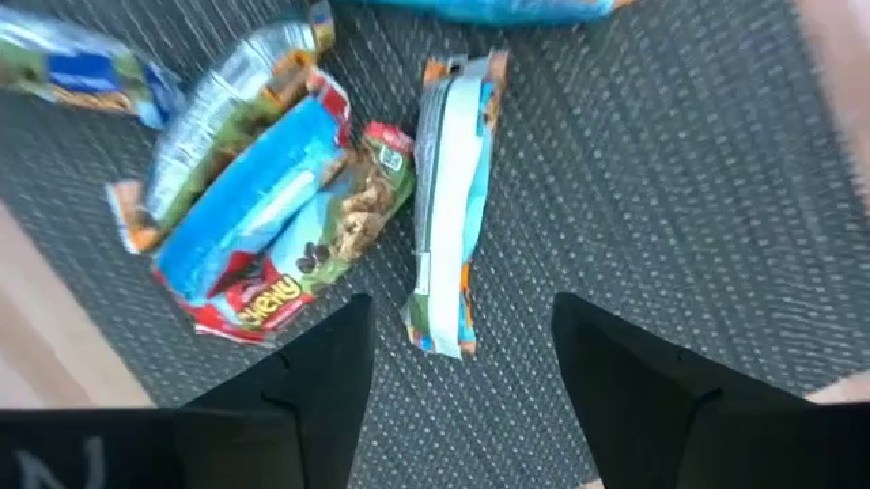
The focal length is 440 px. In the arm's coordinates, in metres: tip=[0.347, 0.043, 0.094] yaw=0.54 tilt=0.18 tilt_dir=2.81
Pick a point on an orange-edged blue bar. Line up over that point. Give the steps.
Orange-edged blue bar: pixel (446, 204)
Spot straight below the gripper: (480, 238)
Error right in the image ≈ -0.014 m
Error up in the image ≈ 0.018 m
Image right, in the arm's axes = (cos(yaw), sin(yaw)) = (cos(0.54), sin(0.54)) = (0.858, 0.514)
Image up, in the arm's axes = (-sin(yaw), cos(yaw)) = (-0.514, 0.858)
Move = error right * image right + error up * image up = -0.014 * (0.858, 0.514) + 0.018 * (-0.514, 0.858) = (-0.021, 0.008) m
New position = tip + move = (0.347, 0.043) + (-0.021, 0.008) = (0.326, 0.051) m
Distance to move = sqrt((-0.021)^2 + 0.008^2) = 0.022 m
Already lined up (within 0.02 m)? 0.022 >= 0.02, so no
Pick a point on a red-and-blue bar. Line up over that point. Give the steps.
Red-and-blue bar: pixel (277, 223)
Spot straight below the gripper: (480, 238)
Error right in the image ≈ -0.089 m
Error up in the image ≈ 0.008 m
Image right, in the arm's axes = (cos(yaw), sin(yaw)) = (cos(0.54), sin(0.54)) = (0.858, 0.514)
Image up, in the arm's axes = (-sin(yaw), cos(yaw)) = (-0.514, 0.858)
Move = error right * image right + error up * image up = -0.089 * (0.858, 0.514) + 0.008 * (-0.514, 0.858) = (-0.080, -0.039) m
New position = tip + move = (0.347, 0.043) + (-0.080, -0.039) = (0.267, 0.004) m
Distance to move = sqrt((-0.080)^2 + (-0.039)^2) = 0.089 m
Already lined up (within 0.02 m)? 0.089 >= 0.02, so no
